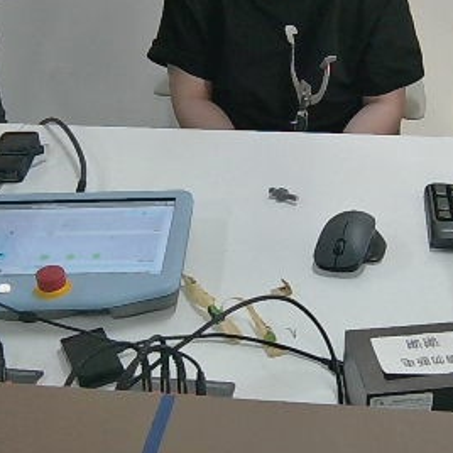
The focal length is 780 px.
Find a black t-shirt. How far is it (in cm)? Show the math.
Pixel: (225, 17)
Endpoints: (161, 24), (413, 24)
Apparent size = 413 − 161 = 252 px
Physical size ≈ 49.5 cm
Distance = focal length × physical size / apparent size = 780 × 49.5 / 252 = 153.2 cm
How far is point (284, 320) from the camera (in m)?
0.785
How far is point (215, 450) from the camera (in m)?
0.501
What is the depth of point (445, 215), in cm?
92.7
